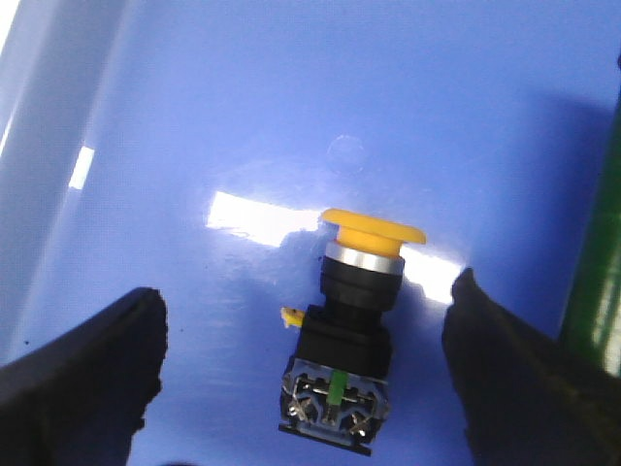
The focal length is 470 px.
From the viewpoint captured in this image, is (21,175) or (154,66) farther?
(154,66)

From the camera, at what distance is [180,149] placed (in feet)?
0.671

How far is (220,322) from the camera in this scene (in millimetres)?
197

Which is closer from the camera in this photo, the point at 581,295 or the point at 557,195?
the point at 581,295

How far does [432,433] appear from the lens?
0.187 m

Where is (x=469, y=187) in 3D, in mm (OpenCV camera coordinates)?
(64, -10, 193)

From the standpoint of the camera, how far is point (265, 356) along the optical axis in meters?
0.195

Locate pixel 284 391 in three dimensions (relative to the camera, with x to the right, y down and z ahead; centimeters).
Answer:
(-0.9, 6.2, 16.6)

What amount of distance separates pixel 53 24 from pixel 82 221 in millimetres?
79

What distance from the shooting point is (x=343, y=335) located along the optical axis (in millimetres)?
163

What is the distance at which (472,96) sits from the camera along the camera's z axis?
197mm

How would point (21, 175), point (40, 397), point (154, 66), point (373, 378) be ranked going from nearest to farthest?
point (40, 397)
point (373, 378)
point (21, 175)
point (154, 66)

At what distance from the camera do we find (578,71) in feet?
0.632

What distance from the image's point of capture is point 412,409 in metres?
0.189

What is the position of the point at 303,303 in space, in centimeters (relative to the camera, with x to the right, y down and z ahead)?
(-0.3, 3.8, 19.6)

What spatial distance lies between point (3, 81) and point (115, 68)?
4.4 cm

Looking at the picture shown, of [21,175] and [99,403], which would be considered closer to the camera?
[99,403]

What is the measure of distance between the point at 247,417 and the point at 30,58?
0.163 meters

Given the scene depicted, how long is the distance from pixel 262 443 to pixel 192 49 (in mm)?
167

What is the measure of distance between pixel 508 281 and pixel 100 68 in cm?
19.0

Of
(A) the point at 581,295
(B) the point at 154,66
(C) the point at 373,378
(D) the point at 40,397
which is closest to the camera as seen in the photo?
(D) the point at 40,397

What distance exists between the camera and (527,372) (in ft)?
0.268

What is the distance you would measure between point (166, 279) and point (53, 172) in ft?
0.207
